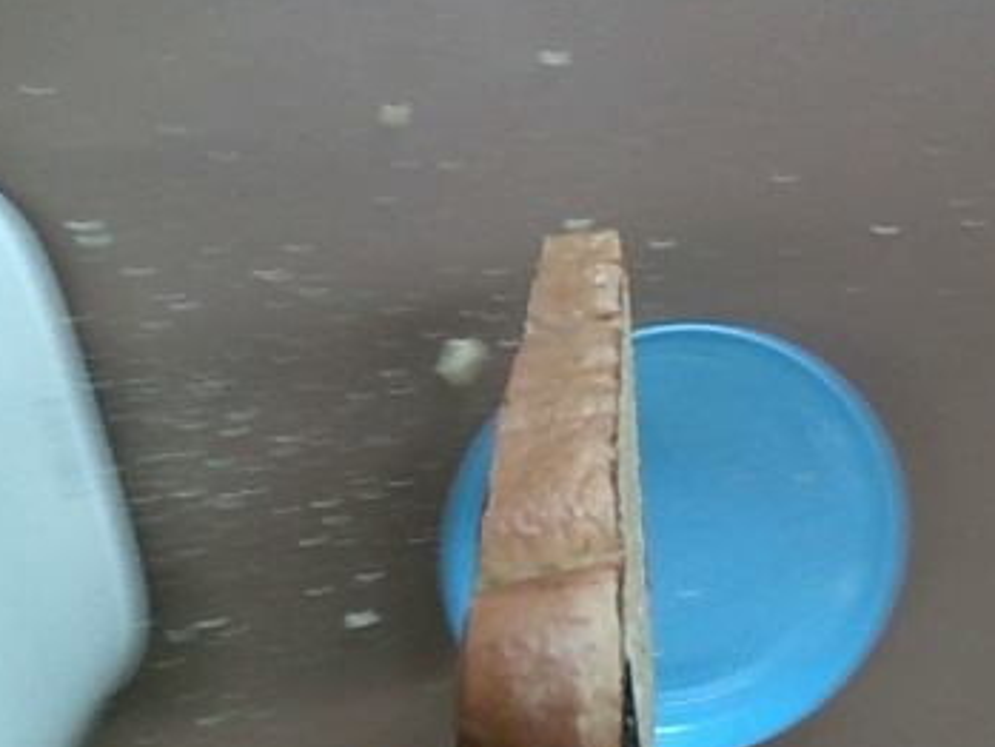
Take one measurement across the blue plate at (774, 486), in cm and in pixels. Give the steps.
True size ~ 17.8 cm
Opposite edges: (765, 334), (786, 727)
Size in the image = sqrt((786 - 765)**2 + (727 - 334)**2) = 394 px
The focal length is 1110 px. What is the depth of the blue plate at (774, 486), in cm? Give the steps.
Distance from the camera = focal length * true size / size in the image = 1110 * 17.8 / 394 = 50.1 cm
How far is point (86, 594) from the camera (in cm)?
39.9
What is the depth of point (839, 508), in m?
0.494
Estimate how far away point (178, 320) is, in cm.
44.2
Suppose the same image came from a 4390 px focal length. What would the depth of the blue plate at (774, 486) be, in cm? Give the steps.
Distance from the camera = focal length * true size / size in the image = 4390 * 17.8 / 394 = 198.3 cm
